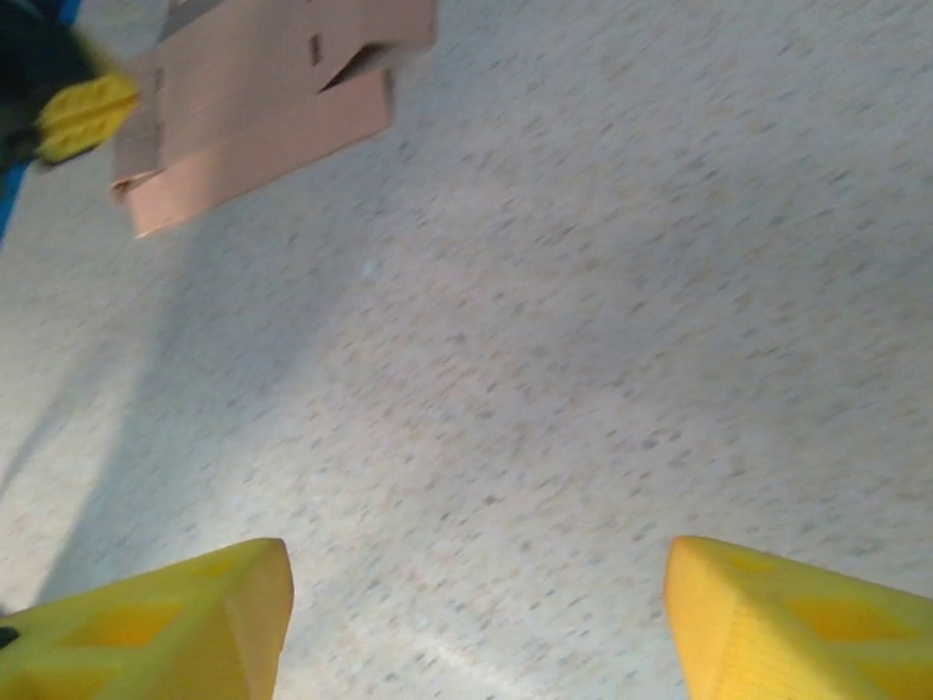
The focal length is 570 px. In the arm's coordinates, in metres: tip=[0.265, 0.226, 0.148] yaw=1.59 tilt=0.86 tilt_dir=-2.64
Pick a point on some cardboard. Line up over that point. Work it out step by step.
Cardboard: pixel (254, 94)
Going straight down, the gripper lands at: (652, 538)
Gap right in the image ≈ -0.216 m
Gap up in the image ≈ 0.268 m
Image right, in the arm's axes = (cos(yaw), sin(yaw)) = (cos(1.59), sin(1.59)) = (-0.019, 1.000)
Image up, in the arm's axes = (-sin(yaw), cos(yaw)) = (-1.000, -0.019)
Move = gap right · image right + gap up · image up = -0.216 · (-0.019, 1.000) + 0.268 · (-1.000, -0.019) = (-0.264, -0.221) m
Goal = tip + move = (0.265, 0.226) + (-0.264, -0.221) = (0.001, 0.005) m
Distance to move = √((-0.264)² + (-0.221)²) = 0.344 m
Lined up already (within 0.02 m)? 0.344 ≥ 0.02, so no
